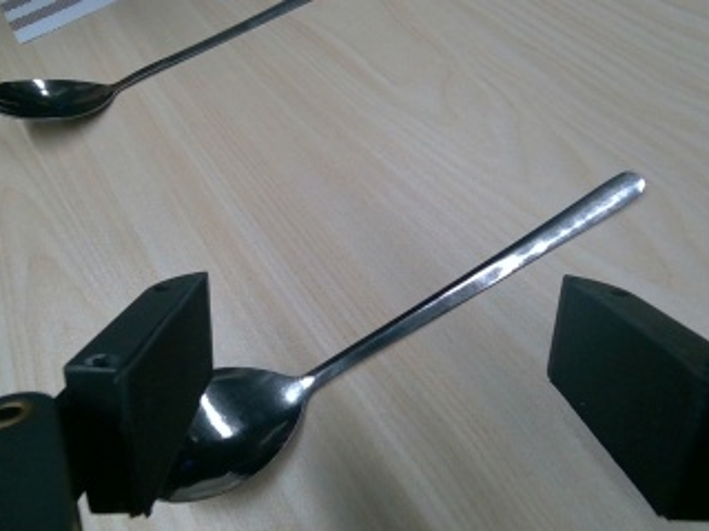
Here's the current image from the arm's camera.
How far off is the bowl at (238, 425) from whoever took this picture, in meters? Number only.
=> 0.129
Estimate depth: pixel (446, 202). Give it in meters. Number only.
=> 0.176
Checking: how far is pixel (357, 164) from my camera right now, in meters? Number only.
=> 0.188
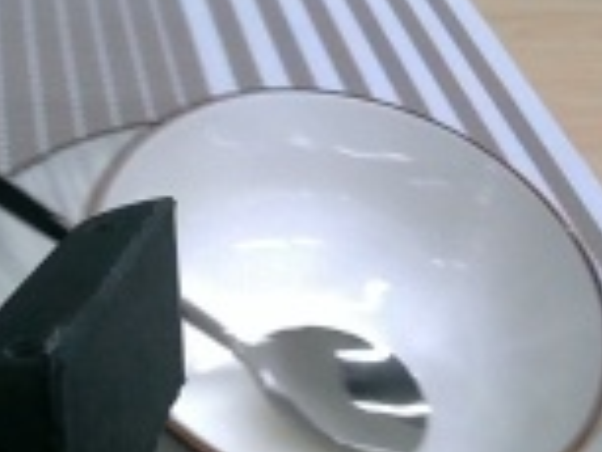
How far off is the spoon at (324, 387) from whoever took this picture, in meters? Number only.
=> 0.204
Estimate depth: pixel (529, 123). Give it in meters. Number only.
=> 0.364
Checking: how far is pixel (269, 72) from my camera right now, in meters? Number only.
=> 0.350
